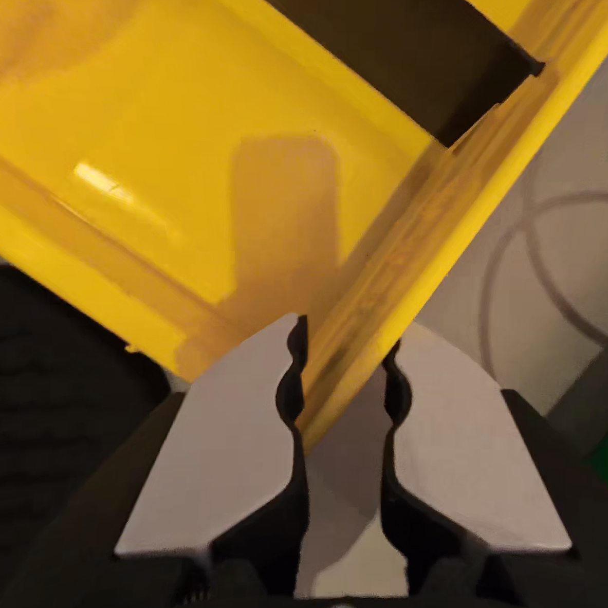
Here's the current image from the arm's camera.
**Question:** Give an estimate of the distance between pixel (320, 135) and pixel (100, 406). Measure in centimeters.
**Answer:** 15.9

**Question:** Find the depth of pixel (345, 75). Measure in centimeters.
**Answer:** 20.3

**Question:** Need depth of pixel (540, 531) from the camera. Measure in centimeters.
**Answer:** 5.9

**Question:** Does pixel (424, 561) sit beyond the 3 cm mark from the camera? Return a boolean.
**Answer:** True

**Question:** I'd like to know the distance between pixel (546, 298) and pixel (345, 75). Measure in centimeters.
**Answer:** 14.5

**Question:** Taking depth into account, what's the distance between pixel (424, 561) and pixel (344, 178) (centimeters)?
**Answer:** 17.1

